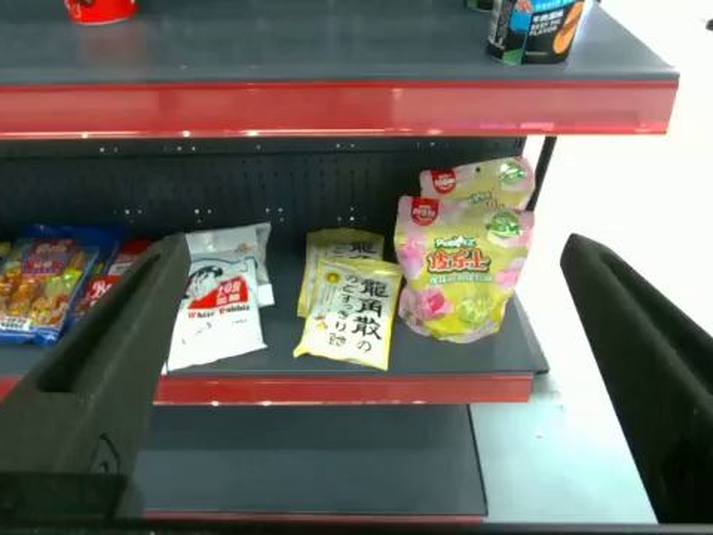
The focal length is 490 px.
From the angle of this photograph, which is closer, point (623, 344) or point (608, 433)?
point (623, 344)

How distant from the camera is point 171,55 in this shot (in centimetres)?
39.3

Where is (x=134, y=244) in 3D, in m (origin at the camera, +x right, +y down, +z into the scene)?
(-0.380, -0.039, 0.829)

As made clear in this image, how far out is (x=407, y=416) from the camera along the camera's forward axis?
105.7 centimetres

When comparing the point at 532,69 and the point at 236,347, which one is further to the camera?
the point at 236,347

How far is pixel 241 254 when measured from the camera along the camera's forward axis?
2.463 ft

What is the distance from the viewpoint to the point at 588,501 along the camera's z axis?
1084 millimetres

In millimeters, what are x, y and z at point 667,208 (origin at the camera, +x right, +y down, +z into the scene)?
(1242, -234, 2014)

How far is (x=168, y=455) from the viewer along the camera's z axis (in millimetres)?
989

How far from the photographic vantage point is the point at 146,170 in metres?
0.759

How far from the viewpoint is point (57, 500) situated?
61mm

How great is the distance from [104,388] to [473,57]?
388 millimetres

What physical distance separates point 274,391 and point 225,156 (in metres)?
0.359

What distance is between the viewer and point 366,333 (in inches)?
27.07

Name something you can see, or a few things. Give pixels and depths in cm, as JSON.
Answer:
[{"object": "green pouch", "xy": [465, 254], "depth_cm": 63.5}]

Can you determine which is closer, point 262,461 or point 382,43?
point 382,43

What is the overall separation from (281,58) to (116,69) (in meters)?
0.127

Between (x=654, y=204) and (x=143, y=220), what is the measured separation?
6.495ft
